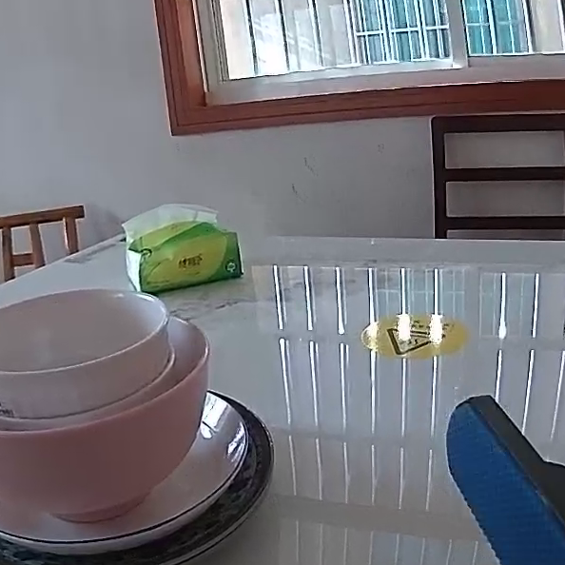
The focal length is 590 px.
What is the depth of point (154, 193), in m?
1.685
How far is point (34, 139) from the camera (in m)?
1.859
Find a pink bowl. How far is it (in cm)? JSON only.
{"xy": [90, 471], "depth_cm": 23.3}
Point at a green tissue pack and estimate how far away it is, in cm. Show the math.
Pixel: (175, 247)
Opposite edges: (127, 255), (236, 235)
Apparent span = √((236 - 127)² + (255 - 235)²) = 111 px
Real span ≈ 13.9 cm
Distance from the camera = focal length · real span / apparent span = 590 · 13.9 / 111 = 73.9 cm
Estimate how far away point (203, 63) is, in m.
1.618
